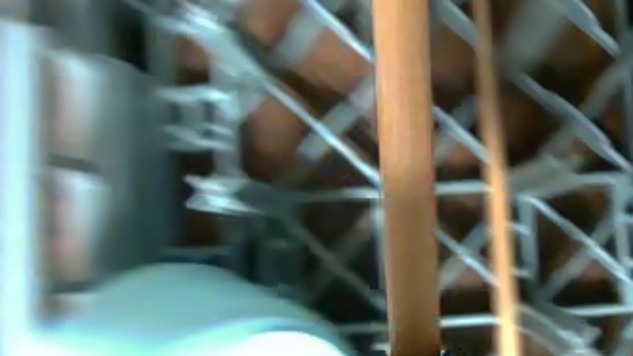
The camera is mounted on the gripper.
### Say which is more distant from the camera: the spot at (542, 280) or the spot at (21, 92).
The spot at (542, 280)

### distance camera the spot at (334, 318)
Approximately 261 mm

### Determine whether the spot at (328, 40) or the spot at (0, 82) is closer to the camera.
The spot at (0, 82)

